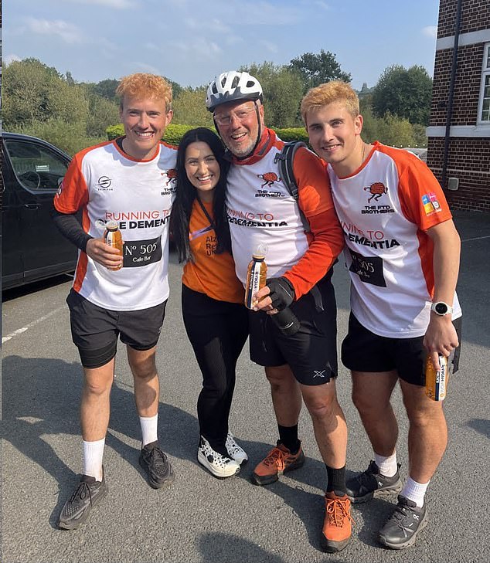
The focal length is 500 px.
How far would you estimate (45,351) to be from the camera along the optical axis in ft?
15.9

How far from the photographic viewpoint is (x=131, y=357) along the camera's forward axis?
2949 millimetres

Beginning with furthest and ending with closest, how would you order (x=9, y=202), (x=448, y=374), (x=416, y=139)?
(x=416, y=139)
(x=9, y=202)
(x=448, y=374)

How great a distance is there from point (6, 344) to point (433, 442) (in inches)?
165

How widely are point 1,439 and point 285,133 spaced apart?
25247 mm

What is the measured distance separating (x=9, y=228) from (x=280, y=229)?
4.47 metres

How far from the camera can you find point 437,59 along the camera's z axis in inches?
524

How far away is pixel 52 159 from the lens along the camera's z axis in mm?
6641

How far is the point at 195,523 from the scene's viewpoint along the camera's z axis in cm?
260

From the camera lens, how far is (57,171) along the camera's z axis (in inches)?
264

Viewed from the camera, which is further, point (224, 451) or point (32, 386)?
point (32, 386)

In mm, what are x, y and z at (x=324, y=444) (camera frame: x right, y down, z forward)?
(413, 842, 2596)

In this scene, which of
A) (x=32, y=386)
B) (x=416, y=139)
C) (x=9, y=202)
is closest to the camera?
(x=32, y=386)

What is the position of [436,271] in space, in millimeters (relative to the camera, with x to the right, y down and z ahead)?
(839, -44, 2205)

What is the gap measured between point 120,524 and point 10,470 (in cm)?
90

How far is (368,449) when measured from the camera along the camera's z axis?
324cm

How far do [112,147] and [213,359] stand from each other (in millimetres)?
1293

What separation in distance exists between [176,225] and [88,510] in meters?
1.60

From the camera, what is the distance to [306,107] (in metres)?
2.36

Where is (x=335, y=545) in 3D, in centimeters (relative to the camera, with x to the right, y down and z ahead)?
(44, 127, 242)

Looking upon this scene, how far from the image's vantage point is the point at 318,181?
2434 mm

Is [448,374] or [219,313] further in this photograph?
[219,313]

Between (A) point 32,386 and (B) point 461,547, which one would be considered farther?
(A) point 32,386
